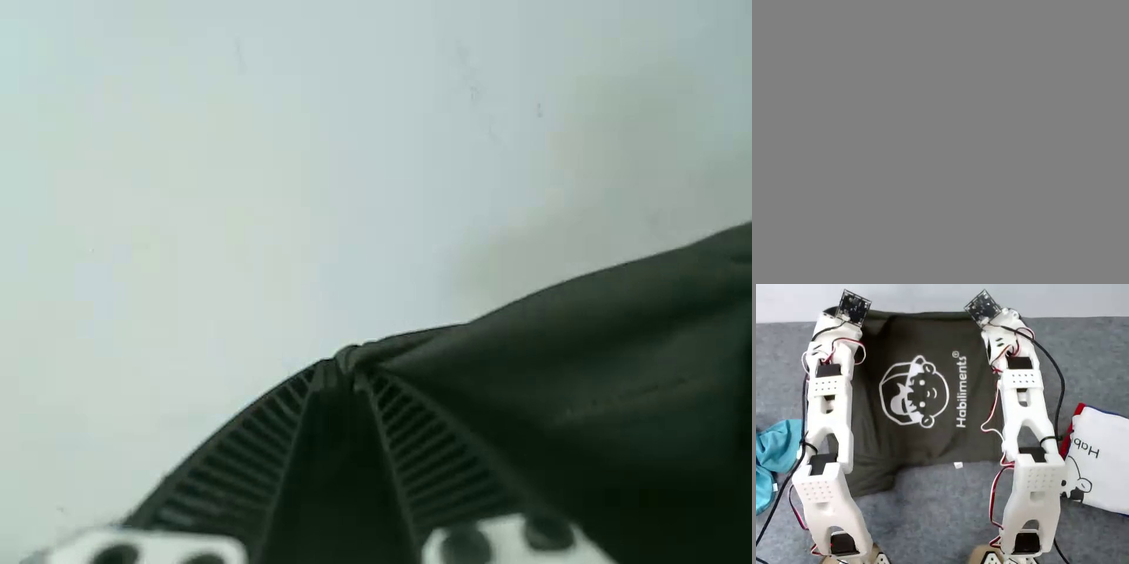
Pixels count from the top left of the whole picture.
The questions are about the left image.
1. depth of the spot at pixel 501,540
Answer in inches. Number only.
2.9
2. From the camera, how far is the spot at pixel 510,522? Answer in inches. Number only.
3.0
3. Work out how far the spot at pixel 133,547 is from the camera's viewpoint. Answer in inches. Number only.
2.9
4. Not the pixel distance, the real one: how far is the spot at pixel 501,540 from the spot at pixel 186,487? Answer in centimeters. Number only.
5.1
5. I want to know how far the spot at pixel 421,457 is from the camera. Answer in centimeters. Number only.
9.6
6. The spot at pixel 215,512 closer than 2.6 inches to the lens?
No.
